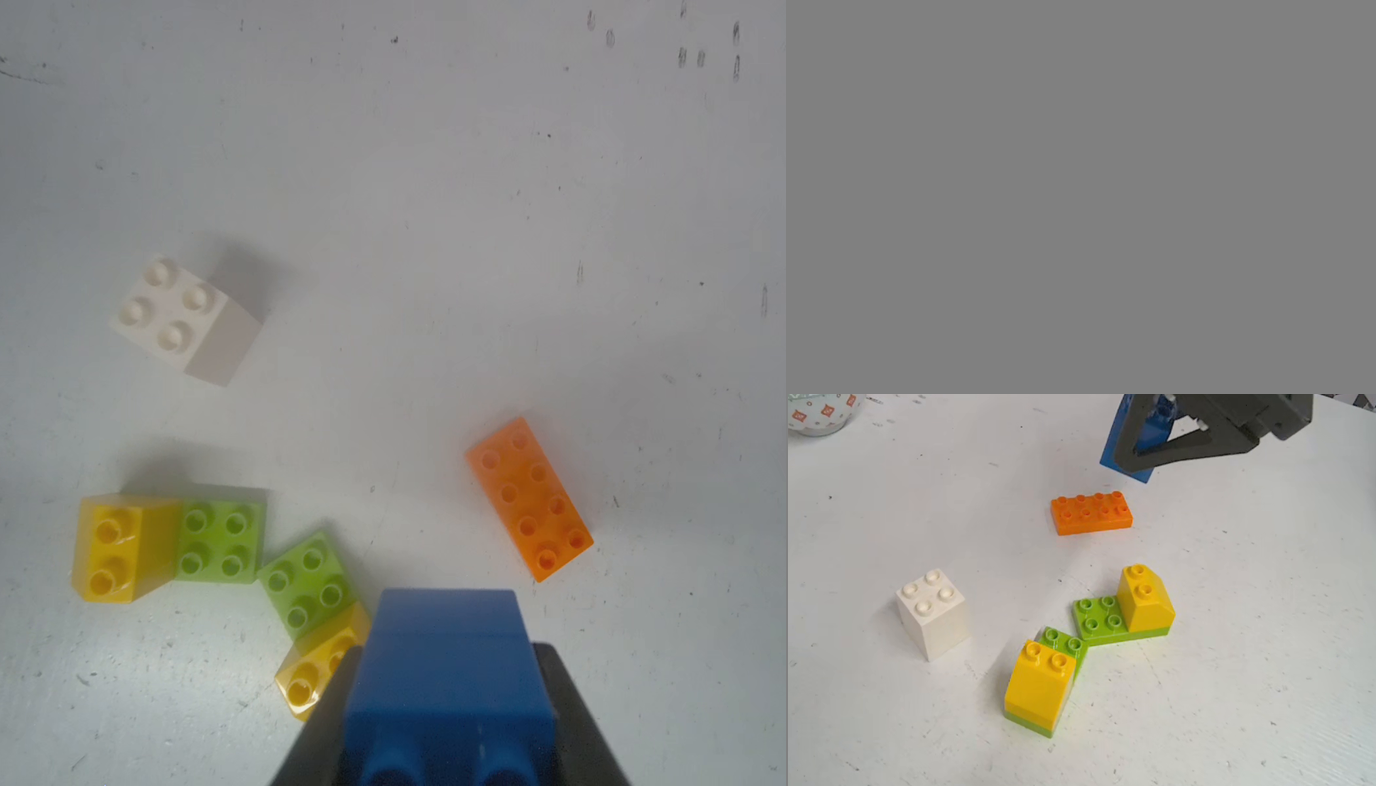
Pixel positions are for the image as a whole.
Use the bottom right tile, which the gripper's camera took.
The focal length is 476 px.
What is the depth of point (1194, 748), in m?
0.278
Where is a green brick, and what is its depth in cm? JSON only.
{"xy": [1062, 640], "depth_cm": 30.0}
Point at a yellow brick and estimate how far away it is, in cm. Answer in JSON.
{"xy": [1039, 686], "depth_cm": 26.5}
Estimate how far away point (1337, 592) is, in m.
0.360
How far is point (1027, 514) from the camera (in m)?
0.389
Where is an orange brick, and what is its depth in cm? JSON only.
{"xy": [1092, 511], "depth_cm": 38.4}
